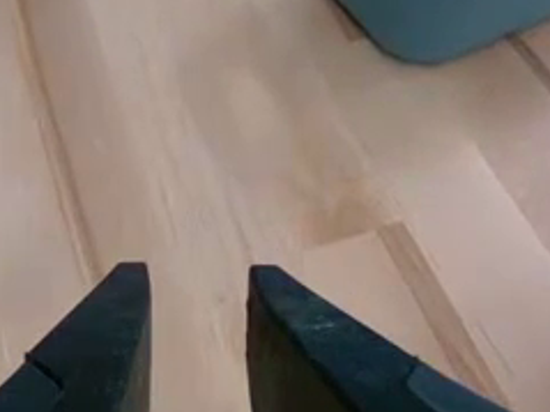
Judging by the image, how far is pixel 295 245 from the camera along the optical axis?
0.296 meters

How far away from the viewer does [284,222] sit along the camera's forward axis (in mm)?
302

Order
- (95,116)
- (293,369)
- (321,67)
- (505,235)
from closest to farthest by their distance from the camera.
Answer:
1. (293,369)
2. (505,235)
3. (95,116)
4. (321,67)

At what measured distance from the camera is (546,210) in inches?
12.25

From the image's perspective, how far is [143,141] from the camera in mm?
320

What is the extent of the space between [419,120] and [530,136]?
4.4 centimetres

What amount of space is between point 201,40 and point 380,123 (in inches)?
3.68

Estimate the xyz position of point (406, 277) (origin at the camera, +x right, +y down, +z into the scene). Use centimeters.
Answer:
(4.7, 2.6, 29.1)

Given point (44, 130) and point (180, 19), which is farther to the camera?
point (180, 19)

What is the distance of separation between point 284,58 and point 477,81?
8.5cm

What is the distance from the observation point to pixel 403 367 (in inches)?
3.09

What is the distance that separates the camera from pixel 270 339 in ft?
0.305

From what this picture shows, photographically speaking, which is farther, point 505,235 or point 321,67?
point 321,67

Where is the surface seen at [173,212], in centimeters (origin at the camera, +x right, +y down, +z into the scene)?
(-4.2, 0.3, 30.2)

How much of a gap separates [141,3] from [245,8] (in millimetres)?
52

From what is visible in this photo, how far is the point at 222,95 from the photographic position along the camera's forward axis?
0.336m

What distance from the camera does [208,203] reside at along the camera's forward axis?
11.99 inches

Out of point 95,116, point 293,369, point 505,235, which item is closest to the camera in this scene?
point 293,369

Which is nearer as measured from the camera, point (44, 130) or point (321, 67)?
point (44, 130)

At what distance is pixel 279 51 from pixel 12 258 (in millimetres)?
156

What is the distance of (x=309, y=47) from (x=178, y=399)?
17.7 centimetres

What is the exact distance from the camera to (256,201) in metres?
0.307

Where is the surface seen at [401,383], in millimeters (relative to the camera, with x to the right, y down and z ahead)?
(12, 17, 75)
